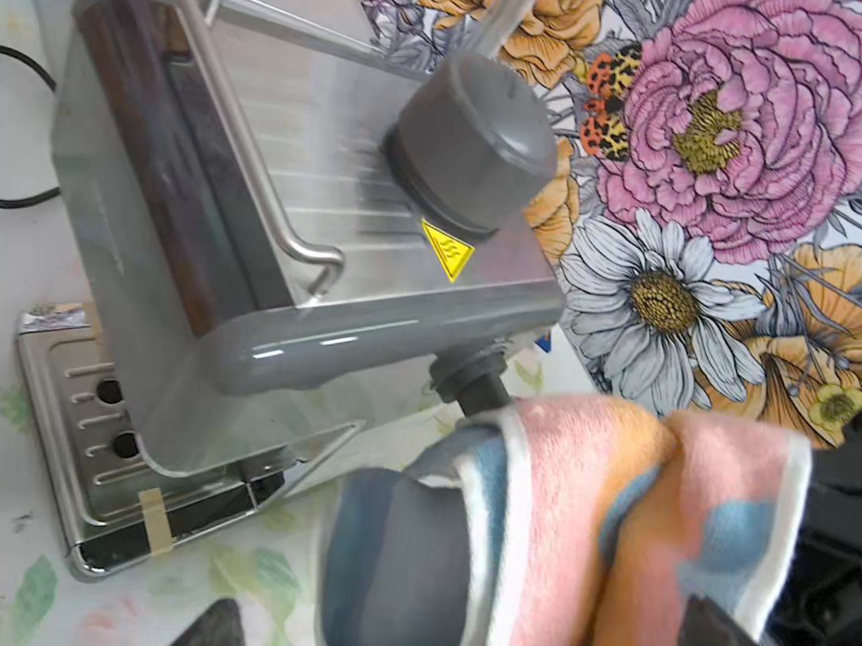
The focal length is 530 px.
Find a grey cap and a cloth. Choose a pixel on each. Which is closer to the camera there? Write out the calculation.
Grey cap: at (471, 146), depth ≈ 23.4 cm
Cloth: at (512, 564), depth ≈ 13.7 cm
Comparison: 13.7 < 23.4
Answer: cloth
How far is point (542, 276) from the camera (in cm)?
28.9
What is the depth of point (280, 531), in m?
0.40
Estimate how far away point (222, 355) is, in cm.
15.8
